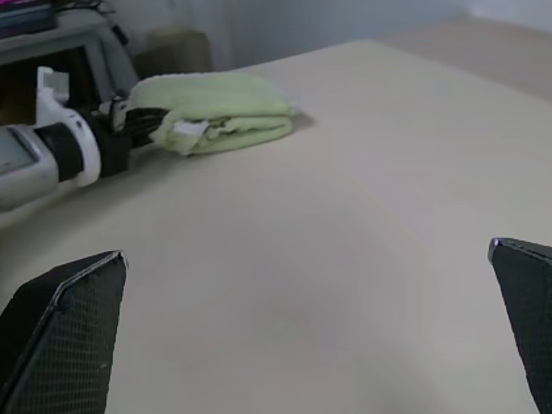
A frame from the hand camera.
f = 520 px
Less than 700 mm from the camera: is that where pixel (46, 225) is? Yes.
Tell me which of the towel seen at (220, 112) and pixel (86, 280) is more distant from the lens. My answer is the towel seen at (220, 112).
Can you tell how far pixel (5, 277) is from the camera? Its depth is about 371 mm.
